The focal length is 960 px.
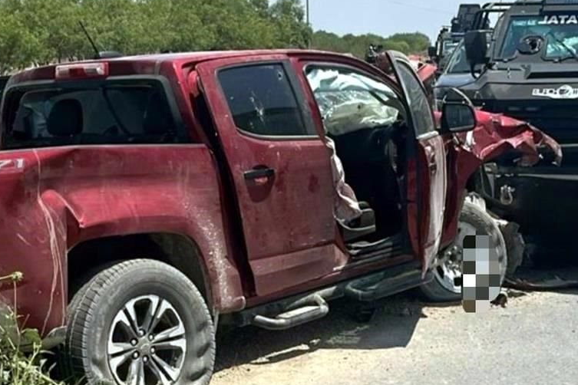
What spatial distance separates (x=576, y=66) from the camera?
320 inches

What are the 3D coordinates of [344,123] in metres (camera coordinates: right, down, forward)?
(0.38, -0.47, 6.49)

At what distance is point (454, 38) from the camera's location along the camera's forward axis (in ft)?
68.2

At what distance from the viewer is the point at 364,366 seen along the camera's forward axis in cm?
566

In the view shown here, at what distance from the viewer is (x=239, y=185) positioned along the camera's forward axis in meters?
5.17

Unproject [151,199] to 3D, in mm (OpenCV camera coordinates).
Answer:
(-688, 36, 4800)

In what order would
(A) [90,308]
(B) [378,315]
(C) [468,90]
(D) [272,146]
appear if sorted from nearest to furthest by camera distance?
(A) [90,308] < (D) [272,146] < (B) [378,315] < (C) [468,90]

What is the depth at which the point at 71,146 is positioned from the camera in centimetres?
454

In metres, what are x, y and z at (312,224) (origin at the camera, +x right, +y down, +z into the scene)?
(0.14, 0.19, 5.61)

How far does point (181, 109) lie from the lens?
5130 mm

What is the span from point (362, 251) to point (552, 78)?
2.87 m

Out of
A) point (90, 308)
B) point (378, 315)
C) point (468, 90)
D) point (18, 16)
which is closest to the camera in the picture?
point (90, 308)

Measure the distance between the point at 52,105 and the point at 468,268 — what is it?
10.8ft

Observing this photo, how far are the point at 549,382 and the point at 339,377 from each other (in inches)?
46.1

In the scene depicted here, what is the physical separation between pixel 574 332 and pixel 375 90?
209 centimetres

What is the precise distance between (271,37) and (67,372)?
183 ft

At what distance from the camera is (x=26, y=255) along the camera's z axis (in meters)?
4.24

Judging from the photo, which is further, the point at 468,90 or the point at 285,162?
the point at 468,90

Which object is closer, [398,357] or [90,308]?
[90,308]

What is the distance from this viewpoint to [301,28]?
69224 mm

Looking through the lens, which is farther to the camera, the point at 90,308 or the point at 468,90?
the point at 468,90

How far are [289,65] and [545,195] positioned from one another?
2.80 metres

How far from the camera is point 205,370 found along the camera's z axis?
5.06 m
